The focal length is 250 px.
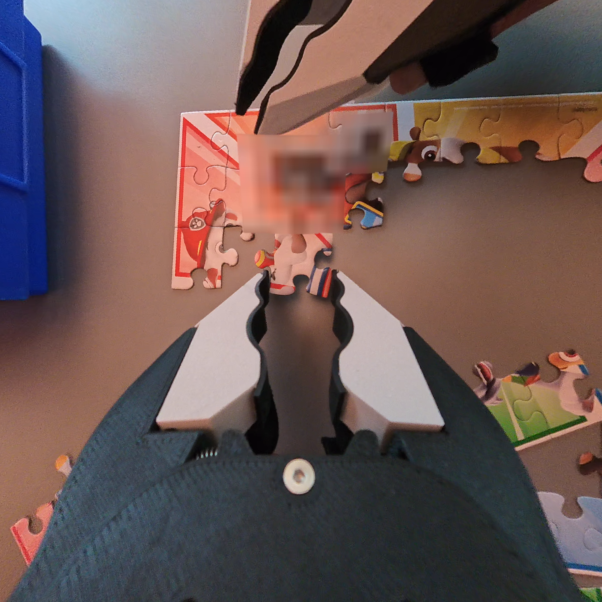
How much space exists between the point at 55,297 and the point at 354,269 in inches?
7.81

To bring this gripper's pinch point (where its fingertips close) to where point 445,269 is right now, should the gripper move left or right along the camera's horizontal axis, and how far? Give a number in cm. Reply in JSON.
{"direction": "right", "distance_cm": 8.4}

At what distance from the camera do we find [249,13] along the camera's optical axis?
0.100 m

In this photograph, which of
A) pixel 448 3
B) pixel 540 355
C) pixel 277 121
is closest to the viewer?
pixel 448 3

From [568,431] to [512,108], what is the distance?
18.6cm

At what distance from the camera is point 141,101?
17.2cm

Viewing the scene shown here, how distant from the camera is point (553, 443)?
0.137 metres

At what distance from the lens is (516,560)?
0.040m

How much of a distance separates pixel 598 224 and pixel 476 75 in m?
0.111

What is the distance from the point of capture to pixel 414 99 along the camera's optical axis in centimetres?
15.5

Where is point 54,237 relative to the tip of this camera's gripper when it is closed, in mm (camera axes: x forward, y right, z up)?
(20, -168, 28)

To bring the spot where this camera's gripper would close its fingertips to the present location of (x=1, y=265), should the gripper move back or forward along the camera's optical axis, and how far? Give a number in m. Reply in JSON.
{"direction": "back", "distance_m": 0.022}

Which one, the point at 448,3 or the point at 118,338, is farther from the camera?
the point at 118,338

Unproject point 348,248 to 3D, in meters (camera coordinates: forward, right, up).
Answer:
(0.154, 0.029, 0.032)

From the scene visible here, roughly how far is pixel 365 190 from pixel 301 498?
155mm

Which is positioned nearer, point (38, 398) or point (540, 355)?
point (540, 355)

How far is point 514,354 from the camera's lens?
0.142 metres

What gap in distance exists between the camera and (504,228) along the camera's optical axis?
0.480 ft

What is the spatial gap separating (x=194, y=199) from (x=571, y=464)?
26.6cm

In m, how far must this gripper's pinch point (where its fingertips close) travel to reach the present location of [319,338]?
0.039

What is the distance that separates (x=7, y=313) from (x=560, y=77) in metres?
0.378

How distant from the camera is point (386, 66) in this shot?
0.087 metres

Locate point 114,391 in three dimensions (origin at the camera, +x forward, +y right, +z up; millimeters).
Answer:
(162, -119, -58)

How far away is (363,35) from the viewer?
0.282 ft

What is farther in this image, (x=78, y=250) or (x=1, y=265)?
(x=78, y=250)

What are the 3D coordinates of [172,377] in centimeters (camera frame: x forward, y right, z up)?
(7.4, -3.7, -2.2)

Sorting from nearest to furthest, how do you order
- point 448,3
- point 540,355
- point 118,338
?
point 448,3 < point 540,355 < point 118,338
